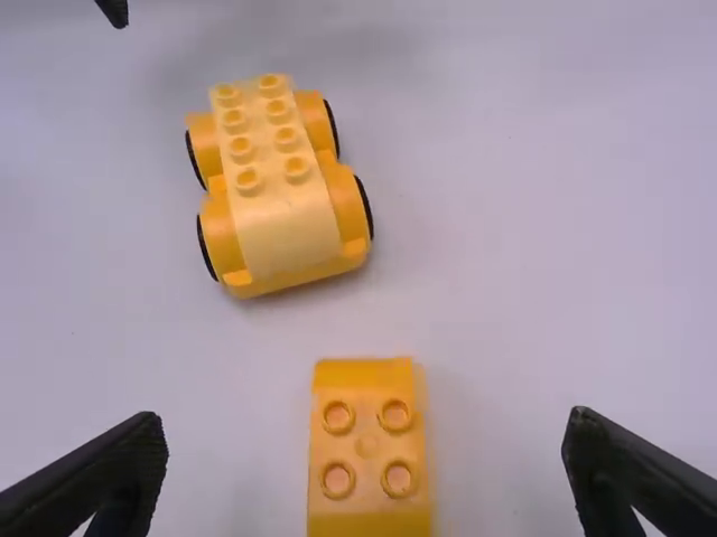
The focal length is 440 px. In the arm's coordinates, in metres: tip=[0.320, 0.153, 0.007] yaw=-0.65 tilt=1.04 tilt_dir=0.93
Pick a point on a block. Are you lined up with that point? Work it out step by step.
Block: pixel (369, 449)
Spot straight below the gripper: (365, 456)
Offset right in the image ~ 0.001 m
Offset up in the image ~ 0.002 m
Image right, in the arm's axes = (cos(yaw), sin(yaw)) = (cos(-0.65), sin(-0.65)) = (0.796, -0.605)
Image up, in the arm's axes = (-sin(yaw), cos(yaw)) = (0.605, 0.796)
Move = offset right * image right + offset up * image up = 0.001 * (0.796, -0.605) + 0.002 * (0.605, 0.796) = (0.002, 0.001) m
Goal = tip + move = (0.320, 0.153) + (0.002, 0.001) = (0.322, 0.154) m
Length of the move = sqrt(0.002**2 + 0.001**2) = 0.002 m
Lined up (within 0.02 m)? 0.002 < 0.02, so yes
